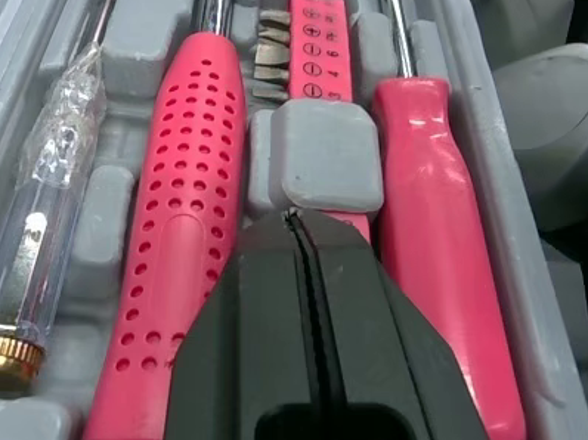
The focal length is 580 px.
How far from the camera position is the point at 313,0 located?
16.4cm

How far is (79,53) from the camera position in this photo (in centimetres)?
14.0

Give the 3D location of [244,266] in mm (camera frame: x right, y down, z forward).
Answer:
(-6, 6, 74)

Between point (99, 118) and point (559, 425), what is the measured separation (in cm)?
11.0

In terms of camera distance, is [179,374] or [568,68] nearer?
[179,374]

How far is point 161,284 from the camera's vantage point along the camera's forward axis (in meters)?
0.105

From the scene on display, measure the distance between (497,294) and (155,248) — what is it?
0.223 feet

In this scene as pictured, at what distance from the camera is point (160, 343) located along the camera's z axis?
98mm

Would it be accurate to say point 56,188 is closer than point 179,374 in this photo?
No

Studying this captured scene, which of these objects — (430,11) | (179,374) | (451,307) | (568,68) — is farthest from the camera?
(568,68)

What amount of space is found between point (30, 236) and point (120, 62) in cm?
5.1

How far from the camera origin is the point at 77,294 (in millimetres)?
111

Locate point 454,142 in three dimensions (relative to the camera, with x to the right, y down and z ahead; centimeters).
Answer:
(3.7, -1.8, 13.7)

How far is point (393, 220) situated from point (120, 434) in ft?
0.220

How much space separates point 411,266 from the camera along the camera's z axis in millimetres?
117

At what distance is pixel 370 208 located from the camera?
0.125m

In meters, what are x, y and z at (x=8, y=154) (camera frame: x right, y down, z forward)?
(-0.061, -0.014, 0.118)

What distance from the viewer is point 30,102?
0.127m

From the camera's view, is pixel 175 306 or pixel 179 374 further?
pixel 175 306

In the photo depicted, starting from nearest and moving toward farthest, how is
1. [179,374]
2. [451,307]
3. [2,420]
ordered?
[179,374] → [2,420] → [451,307]

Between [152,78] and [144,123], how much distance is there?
0.012 metres

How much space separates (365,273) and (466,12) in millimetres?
124

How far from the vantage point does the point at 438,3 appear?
0.571 feet
